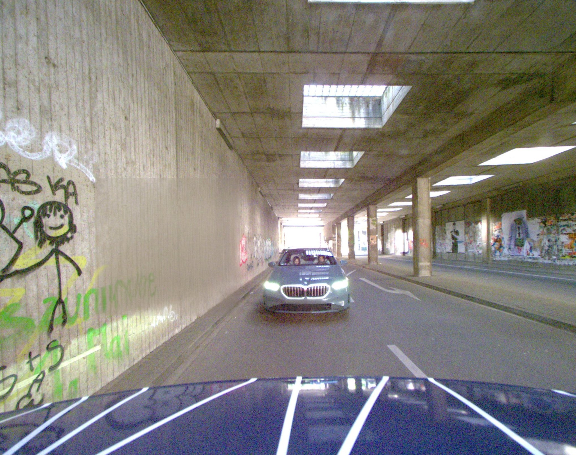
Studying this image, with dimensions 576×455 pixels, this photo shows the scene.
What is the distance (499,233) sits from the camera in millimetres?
16290

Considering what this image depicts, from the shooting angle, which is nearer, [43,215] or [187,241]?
[43,215]

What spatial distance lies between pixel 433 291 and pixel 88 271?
8.64 meters

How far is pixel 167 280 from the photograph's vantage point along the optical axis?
423cm

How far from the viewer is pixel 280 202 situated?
64.6ft

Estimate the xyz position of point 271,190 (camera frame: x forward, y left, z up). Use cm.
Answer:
(1531, 93, 213)

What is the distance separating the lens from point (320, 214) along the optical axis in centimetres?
2678

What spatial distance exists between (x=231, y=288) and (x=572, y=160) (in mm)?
14462

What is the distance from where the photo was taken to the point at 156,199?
13.4ft

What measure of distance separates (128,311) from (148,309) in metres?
0.43

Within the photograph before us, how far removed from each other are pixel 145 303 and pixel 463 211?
23.2 metres

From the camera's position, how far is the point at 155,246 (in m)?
3.98

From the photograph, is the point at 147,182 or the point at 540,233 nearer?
the point at 147,182

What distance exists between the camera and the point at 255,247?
1307 cm

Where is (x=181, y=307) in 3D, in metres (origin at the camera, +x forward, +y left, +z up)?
(4.66, 1.94, -1.47)

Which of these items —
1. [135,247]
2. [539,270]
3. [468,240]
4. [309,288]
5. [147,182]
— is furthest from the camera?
[468,240]

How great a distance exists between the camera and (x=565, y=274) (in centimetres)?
1124

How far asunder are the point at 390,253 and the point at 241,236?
31.2 metres

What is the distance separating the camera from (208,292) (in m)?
6.03

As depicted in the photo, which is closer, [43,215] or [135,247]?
[43,215]

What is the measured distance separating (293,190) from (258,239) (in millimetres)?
3624

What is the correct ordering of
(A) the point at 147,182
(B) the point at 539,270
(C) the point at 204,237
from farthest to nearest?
(B) the point at 539,270 > (C) the point at 204,237 > (A) the point at 147,182

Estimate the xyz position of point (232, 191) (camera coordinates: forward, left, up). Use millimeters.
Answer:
(8927, 1852, 1197)
